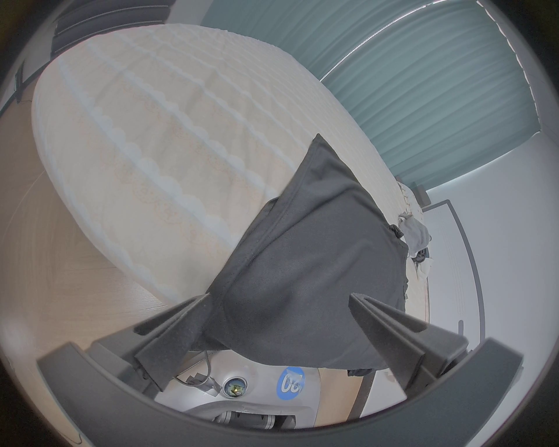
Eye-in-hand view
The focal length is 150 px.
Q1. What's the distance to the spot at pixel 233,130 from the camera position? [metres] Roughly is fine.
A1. Close to 0.18 m.

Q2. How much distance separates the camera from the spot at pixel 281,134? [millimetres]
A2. 246 mm, roughly.

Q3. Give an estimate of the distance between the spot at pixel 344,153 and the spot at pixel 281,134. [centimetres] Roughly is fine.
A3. I'd say 28 cm.

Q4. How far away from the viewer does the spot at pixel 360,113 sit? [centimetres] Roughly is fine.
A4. 119 cm, roughly.

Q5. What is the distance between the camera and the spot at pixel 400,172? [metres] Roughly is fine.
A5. 1.44 m or so.

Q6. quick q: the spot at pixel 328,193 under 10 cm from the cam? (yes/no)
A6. no

